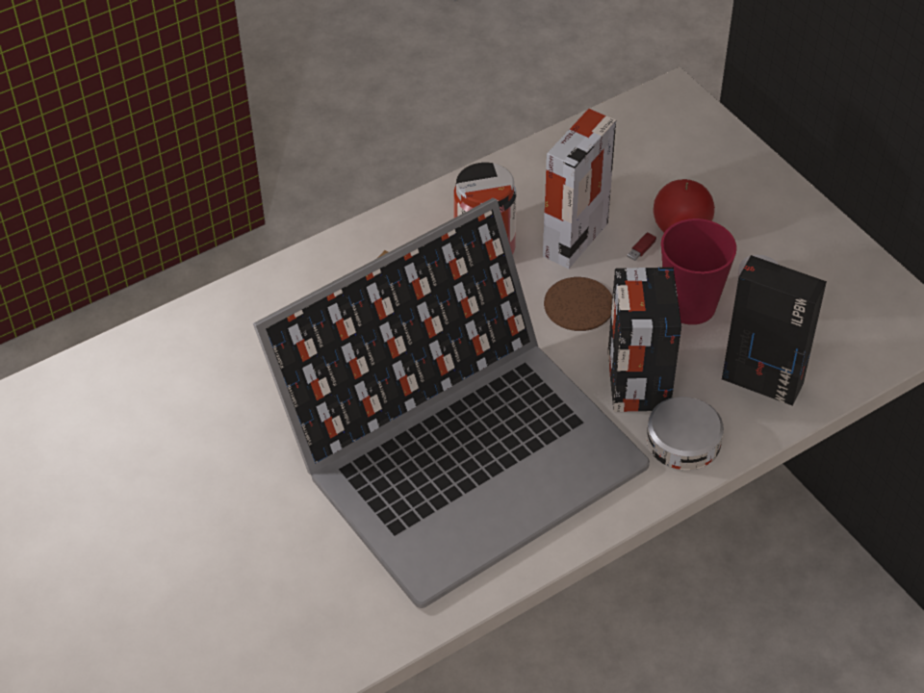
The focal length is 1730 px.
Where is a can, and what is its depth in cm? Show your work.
Position in the image: (684, 433)
Opposite edges: (648, 426), (721, 440)
Apparent span = √((721 - 648)² + (440 - 426)²) = 74 px
Real span ≈ 8.2 cm
Depth = focal length × real span / apparent span = 1730 × 8.2 / 74 = 191.7 cm
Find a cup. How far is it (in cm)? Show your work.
Position in the image: (698, 255)
Opposite edges: (699, 218), (699, 323)
Apparent span = 323 - 218 = 105 px
Real span ≈ 12.6 cm
Depth = focal length × real span / apparent span = 1730 × 12.6 / 105 = 207.6 cm
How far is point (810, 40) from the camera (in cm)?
227.8
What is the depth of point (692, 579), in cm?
269.8
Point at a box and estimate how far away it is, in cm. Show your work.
Position in the image: (643, 338)
Opposite edges: (644, 268), (644, 410)
Apparent span = 410 - 268 = 142 px
Real span ≈ 17.1 cm
Depth = focal length × real span / apparent span = 1730 × 17.1 / 142 = 208.3 cm
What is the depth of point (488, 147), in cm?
332.9
